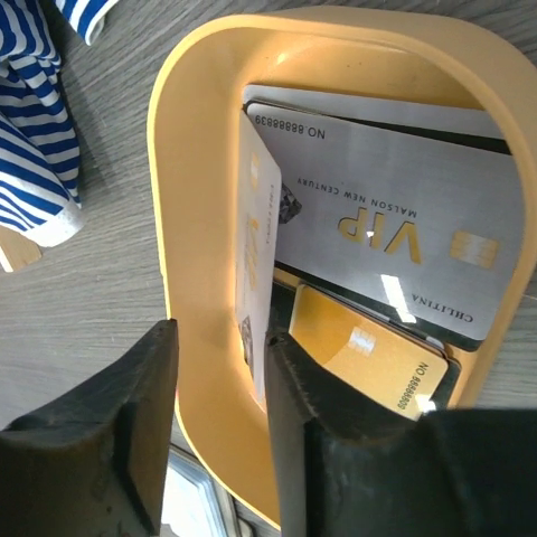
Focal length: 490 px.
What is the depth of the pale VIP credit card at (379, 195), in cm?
14.5
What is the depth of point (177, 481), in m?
0.329
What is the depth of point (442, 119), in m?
0.116
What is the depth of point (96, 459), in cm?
5.2
